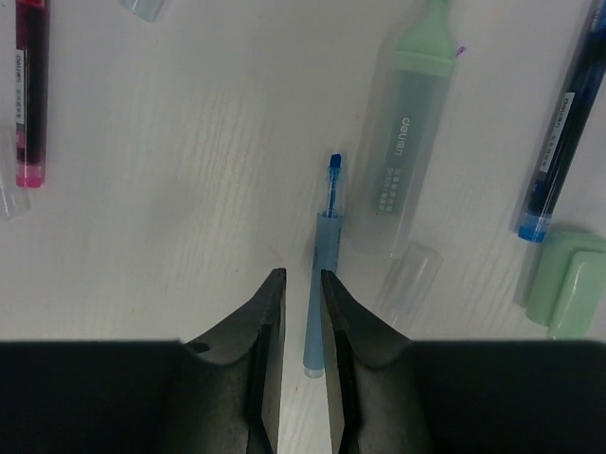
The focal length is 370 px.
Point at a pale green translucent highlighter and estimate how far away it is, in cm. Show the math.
Position in the image: (396, 153)
Edges: (372, 117), (434, 133)
Apparent span = √((434 − 372)² + (133 − 117)²) = 64 px
Real span ≈ 2.5 cm
Distance from the camera = focal length × real span / apparent span = 370 × 2.5 / 64 = 14.5 cm
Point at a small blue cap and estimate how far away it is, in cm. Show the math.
Position in the image: (533, 227)
Edges: (529, 240), (537, 215)
Apparent span = √((537 − 529)² + (240 − 215)²) = 26 px
Real span ≈ 1.0 cm
Distance from the camera = focal length × real span / apparent span = 370 × 1.0 / 26 = 14.2 cm
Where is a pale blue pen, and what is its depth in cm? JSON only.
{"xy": [329, 221], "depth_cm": 15.7}
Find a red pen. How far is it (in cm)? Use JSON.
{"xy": [34, 57], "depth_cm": 15.2}
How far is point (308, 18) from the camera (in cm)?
14.2
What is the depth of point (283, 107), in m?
0.152
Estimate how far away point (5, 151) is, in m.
0.170
